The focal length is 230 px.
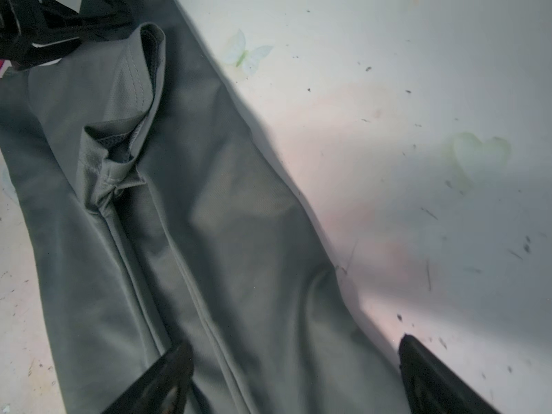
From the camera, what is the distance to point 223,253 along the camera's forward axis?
17.8 cm

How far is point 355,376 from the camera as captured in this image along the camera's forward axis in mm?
141

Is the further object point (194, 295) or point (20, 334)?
point (20, 334)

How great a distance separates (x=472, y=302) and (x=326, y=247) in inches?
3.64

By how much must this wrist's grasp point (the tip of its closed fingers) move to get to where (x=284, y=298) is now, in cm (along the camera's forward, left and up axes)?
(6.5, -0.1, -0.5)

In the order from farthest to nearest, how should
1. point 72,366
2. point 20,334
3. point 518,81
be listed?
point 20,334, point 72,366, point 518,81

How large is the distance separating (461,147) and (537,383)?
0.445 ft

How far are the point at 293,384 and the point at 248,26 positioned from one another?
0.884ft

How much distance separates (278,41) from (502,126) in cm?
17.8

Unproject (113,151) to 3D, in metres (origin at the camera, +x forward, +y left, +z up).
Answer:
(0.191, 0.124, 0.040)

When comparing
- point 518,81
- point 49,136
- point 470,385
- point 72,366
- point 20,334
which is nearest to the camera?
point 470,385

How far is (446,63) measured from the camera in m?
0.16

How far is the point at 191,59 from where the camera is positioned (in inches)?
8.86

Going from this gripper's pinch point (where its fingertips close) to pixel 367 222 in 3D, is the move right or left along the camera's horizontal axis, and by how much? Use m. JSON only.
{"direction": "right", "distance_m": 0.058}

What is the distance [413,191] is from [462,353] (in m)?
0.10

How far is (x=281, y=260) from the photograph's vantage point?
165 mm

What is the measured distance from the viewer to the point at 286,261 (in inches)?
6.45

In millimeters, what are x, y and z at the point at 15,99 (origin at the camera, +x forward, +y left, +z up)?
(272, 272, 106)

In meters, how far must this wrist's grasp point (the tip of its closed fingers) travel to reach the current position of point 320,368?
0.07

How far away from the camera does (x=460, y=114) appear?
0.15m

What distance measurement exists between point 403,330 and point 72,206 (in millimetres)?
292

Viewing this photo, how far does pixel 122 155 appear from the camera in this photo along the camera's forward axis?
0.628 ft

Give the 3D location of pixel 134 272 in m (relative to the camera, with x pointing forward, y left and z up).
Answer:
(0.186, 0.109, -0.048)

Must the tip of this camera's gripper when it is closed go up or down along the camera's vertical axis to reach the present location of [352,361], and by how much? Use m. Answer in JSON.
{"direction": "down", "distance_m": 0.038}

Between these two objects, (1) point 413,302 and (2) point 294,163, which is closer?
(1) point 413,302

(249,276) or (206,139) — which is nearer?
(249,276)

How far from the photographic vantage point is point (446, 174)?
14.9 cm
